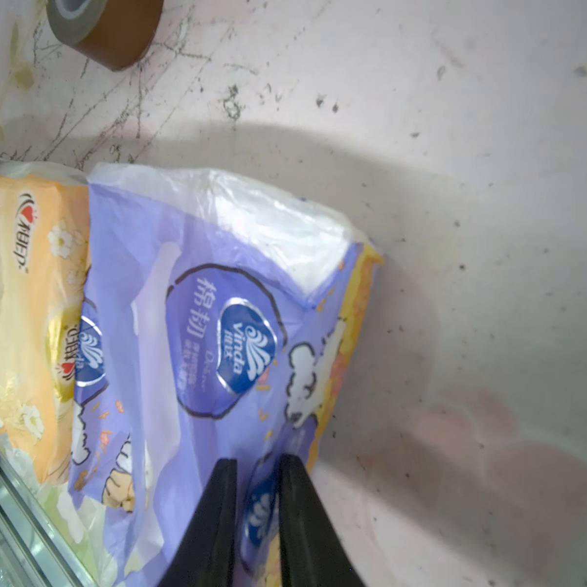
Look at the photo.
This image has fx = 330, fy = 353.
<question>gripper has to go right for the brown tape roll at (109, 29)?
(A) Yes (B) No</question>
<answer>B</answer>
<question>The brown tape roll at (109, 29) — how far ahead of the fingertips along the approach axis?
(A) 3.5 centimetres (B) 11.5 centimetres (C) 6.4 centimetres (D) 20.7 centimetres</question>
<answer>B</answer>
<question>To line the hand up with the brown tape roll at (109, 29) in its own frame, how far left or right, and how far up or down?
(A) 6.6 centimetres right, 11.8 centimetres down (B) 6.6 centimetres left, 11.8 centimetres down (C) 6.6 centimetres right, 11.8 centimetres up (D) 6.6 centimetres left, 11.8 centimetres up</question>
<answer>D</answer>
